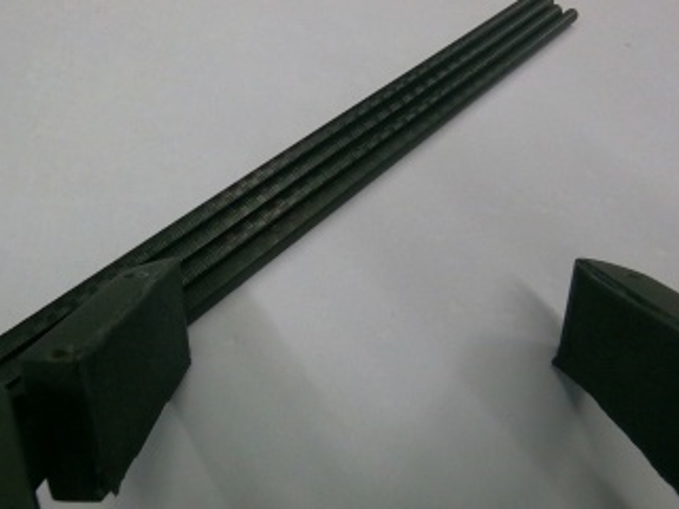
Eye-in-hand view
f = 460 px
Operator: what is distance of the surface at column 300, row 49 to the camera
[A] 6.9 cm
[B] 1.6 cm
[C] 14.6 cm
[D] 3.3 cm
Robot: C
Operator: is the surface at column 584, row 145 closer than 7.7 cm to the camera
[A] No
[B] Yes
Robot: A
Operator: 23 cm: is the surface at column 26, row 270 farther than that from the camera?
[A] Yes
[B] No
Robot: B
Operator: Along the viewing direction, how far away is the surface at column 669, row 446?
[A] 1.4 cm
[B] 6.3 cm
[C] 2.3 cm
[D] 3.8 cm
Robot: B
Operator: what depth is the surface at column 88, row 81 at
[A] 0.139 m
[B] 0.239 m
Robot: A
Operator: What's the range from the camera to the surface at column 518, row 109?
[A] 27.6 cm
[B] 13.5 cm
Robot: B
